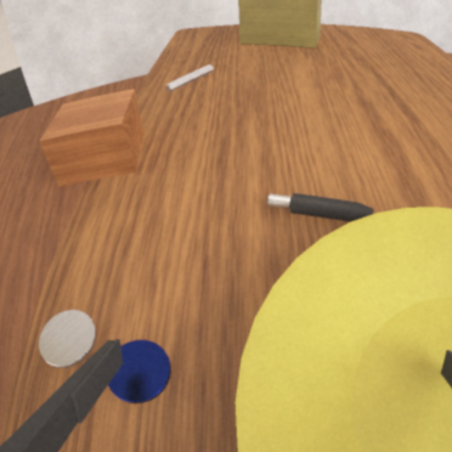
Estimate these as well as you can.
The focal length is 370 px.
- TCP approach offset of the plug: 2.4 in
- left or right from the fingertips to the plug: right
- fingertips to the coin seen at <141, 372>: left 1.8 in / down 0.3 in / forward 0.1 in
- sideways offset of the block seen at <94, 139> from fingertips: left 3.7 in
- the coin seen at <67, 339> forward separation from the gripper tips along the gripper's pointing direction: 0.5 in
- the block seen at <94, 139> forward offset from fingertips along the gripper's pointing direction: 3.1 in
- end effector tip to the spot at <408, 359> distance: 1.6 in
